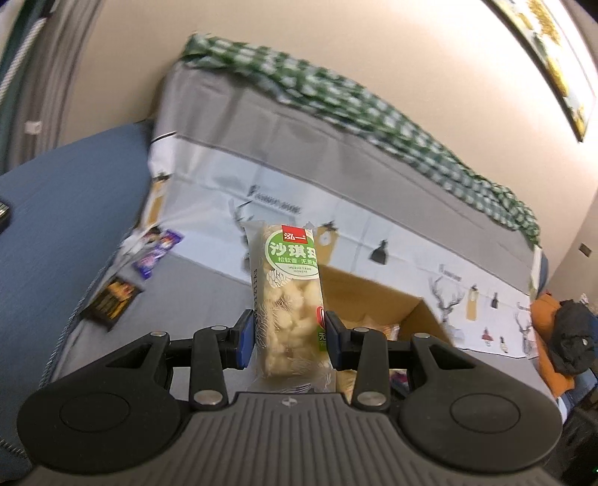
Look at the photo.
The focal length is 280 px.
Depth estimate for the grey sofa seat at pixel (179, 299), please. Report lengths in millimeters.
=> 428
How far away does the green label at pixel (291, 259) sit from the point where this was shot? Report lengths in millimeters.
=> 169
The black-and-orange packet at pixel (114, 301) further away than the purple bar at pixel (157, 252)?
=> Nope
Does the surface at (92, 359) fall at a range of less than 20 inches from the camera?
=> Yep
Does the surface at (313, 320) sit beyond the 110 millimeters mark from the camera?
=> Yep
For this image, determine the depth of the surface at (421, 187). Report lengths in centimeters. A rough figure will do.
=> 73
